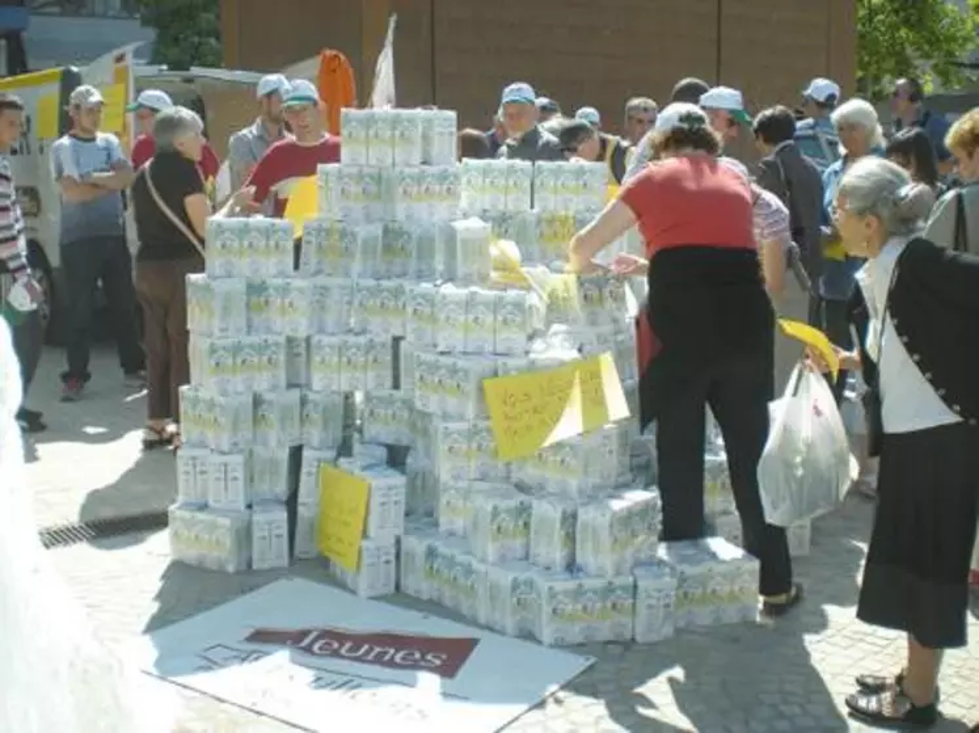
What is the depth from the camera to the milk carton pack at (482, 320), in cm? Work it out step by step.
Edges: (482, 288), (478, 353)
Actual size across the view ≈ 25.4 cm
Size in the image = √((482 - 478)² + (353 - 288)²) = 65 px
Focal length ≈ 1320 px
Depth = focal length · actual size / size in the image = 1320 · 25.4 / 65 = 515.8 cm
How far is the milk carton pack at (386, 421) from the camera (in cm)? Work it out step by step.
Edges: (386, 390), (386, 444)
Actual size across the view ≈ 23.3 cm
Size in the image = 444 - 390 = 54 px
Depth = focal length · actual size / size in the image = 1320 · 23.3 / 54 = 569.6 cm
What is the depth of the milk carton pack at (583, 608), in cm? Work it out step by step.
Edges: (533, 608), (633, 608)
Actual size across the view ≈ 37.0 cm
Size in the image = 633 - 533 = 100 px
Depth = focal length · actual size / size in the image = 1320 · 37.0 / 100 = 488.4 cm
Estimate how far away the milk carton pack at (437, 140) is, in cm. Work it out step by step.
Edges: (439, 109), (439, 165)
Actual size across the view ≈ 24.5 cm
Size in the image = 165 - 109 = 56 px
Depth = focal length · actual size / size in the image = 1320 · 24.5 / 56 = 577.5 cm
